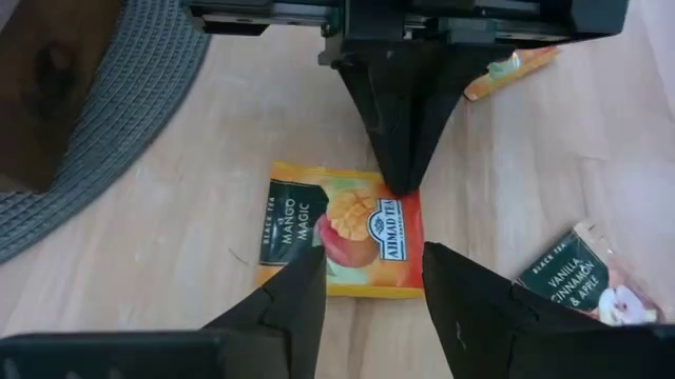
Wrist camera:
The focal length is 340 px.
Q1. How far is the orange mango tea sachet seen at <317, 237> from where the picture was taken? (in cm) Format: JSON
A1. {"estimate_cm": 16}

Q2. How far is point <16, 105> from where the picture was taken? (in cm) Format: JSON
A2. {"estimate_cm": 13}

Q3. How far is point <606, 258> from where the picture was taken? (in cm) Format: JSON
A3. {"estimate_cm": 17}

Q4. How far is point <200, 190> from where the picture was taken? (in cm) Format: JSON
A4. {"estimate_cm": 17}

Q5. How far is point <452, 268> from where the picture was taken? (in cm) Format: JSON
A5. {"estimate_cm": 8}

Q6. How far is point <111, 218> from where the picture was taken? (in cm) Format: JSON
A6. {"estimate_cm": 16}

